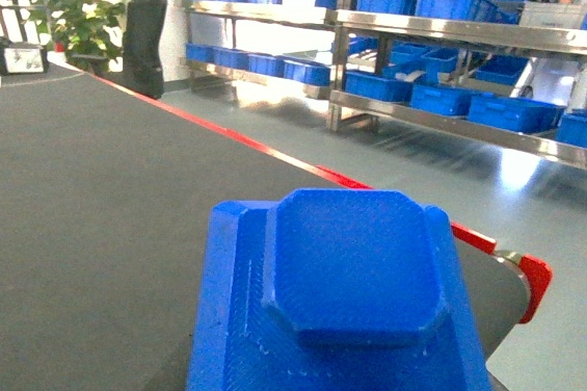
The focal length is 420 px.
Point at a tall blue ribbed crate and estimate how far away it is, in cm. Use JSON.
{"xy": [338, 359], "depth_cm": 6.3}
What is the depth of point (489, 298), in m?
0.46
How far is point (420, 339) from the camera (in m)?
0.06
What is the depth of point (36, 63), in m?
1.31
